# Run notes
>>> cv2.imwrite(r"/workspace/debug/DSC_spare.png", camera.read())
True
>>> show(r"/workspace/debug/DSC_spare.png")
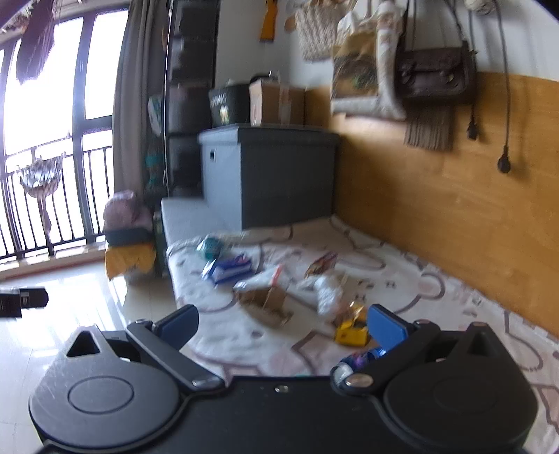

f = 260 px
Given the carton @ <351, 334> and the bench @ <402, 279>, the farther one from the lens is the bench.
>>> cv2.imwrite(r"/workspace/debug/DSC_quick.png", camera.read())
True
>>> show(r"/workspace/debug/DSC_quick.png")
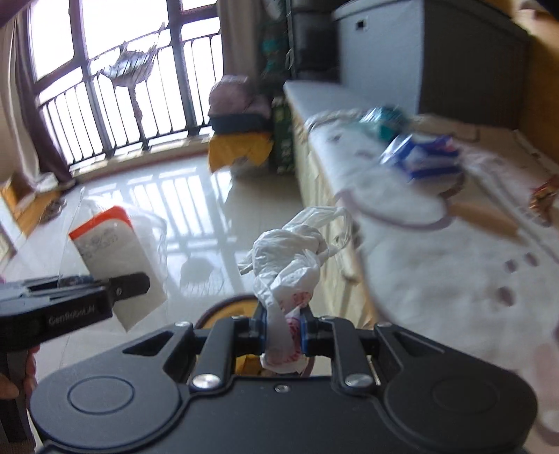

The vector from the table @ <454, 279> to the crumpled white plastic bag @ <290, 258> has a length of 14 cm.
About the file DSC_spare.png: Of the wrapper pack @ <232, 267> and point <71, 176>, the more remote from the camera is point <71, 176>.
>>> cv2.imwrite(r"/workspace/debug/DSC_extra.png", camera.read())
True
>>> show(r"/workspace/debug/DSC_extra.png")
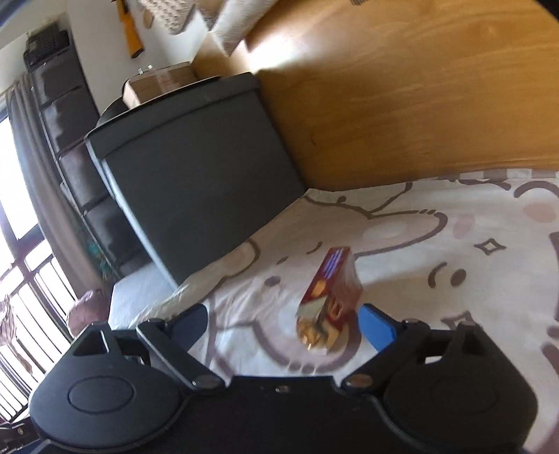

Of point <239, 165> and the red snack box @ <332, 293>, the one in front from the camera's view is the red snack box @ <332, 293>.
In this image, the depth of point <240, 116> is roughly 49 cm.
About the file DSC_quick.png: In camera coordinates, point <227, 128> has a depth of 123 cm.
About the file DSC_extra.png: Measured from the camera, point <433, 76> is 26 cm away.
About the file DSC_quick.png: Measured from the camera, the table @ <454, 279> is 17 cm away.
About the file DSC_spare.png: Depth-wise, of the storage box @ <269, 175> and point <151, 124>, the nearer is the storage box @ <269, 175>.
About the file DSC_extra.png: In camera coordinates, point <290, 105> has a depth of 48 cm.
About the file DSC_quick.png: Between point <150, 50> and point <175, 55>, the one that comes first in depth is point <150, 50>.
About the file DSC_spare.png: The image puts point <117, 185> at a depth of 161 cm.
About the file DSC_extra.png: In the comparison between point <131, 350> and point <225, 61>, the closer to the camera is point <131, 350>.
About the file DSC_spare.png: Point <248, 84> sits 95 cm from the camera.
